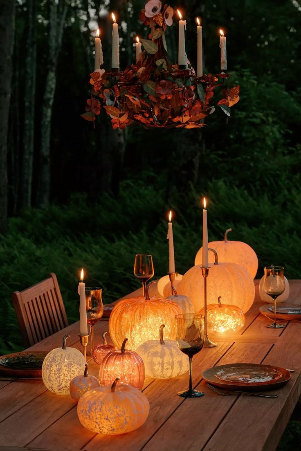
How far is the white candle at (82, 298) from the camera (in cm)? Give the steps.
Edge pixels: (81, 269), (84, 336)
True size ~ 23.7 cm
Size in the image = sqrt((84 - 81)**2 + (336 - 269)**2) = 67 px
Focal length ~ 1070 px
Distance from the camera = focal length * true size / size in the image = 1070 * 23.7 / 67 = 378.5 cm
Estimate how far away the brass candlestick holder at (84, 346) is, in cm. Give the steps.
Edge pixels: (87, 334), (84, 358)
True size ~ 8.8 cm
Size in the image = sqrt((87 - 84)**2 + (358 - 334)**2) = 24 px
Distance from the camera = focal length * true size / size in the image = 1070 * 8.8 / 24 = 392.3 cm
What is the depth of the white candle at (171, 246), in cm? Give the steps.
Edge pixels: (169, 211), (172, 274)
True size ~ 31.1 cm
Size in the image = sqrt((172 - 169)**2 + (274 - 211)**2) = 63 px
Distance from the camera = focal length * true size / size in the image = 1070 * 31.1 / 63 = 528.2 cm
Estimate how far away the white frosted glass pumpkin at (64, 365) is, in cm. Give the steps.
Edge pixels: (76, 348), (48, 390)
True size ~ 17.8 cm
Size in the image = sqrt((76 - 48)**2 + (390 - 348)**2) = 50 px
Distance from the camera = focal length * true size / size in the image = 1070 * 17.8 / 50 = 380.9 cm
